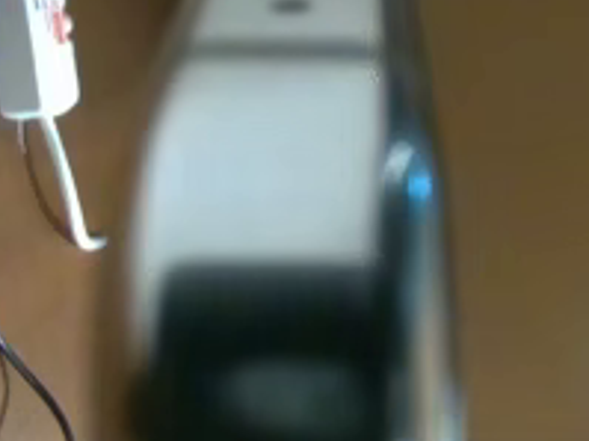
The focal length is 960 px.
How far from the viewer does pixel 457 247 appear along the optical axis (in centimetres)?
87.5

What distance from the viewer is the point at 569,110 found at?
2.676 ft

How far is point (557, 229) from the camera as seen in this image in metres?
0.847

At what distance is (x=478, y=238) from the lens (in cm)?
86.8

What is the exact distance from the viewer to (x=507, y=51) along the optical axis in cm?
81.6

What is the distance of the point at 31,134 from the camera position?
54.6cm

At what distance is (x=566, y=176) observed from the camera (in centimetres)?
83.2

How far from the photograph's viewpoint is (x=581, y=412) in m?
0.894

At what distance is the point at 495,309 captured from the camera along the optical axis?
2.899 ft

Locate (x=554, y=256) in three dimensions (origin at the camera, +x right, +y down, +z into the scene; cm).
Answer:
(23.5, 3.2, 85.6)
